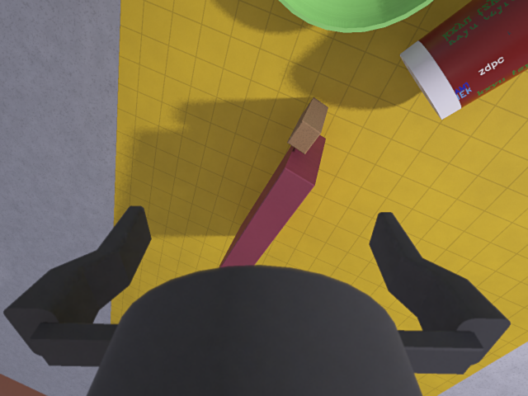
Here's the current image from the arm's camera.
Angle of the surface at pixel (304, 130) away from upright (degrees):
90
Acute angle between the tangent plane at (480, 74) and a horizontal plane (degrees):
14
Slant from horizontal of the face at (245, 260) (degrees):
0
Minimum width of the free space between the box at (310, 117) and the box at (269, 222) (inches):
0.2
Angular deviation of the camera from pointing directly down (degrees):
35
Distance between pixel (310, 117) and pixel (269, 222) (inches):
3.8
